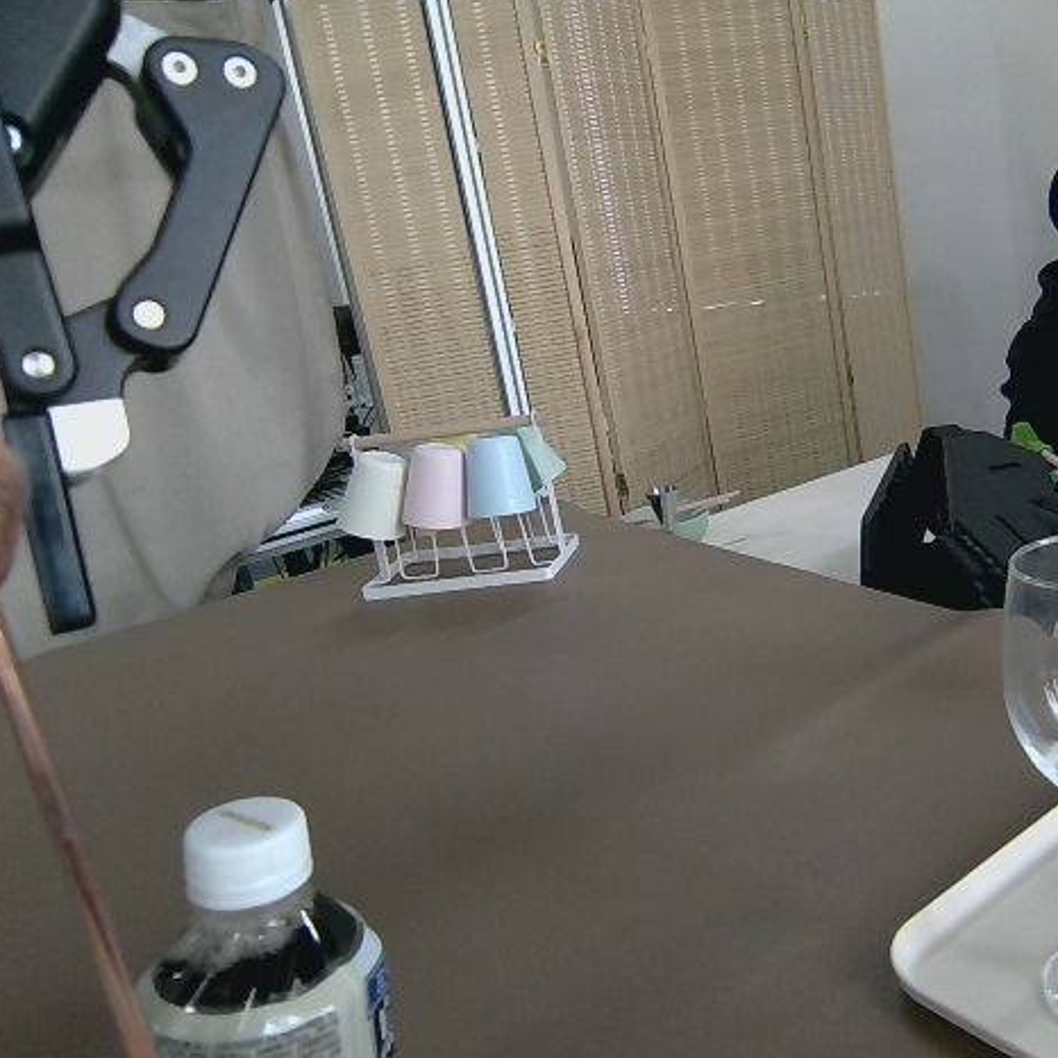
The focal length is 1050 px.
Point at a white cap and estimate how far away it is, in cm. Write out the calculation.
Pixel: (246, 852)
Edges: (238, 799), (253, 907)
Apparent span = √((253 - 238)² + (907 - 799)²) = 109 px
True span ≈ 2.9 cm
Depth = focal length · true span / apparent span = 1050 · 2.9 / 109 = 27.9 cm
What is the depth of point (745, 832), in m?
0.613
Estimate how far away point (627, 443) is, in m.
2.053
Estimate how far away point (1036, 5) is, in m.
2.687
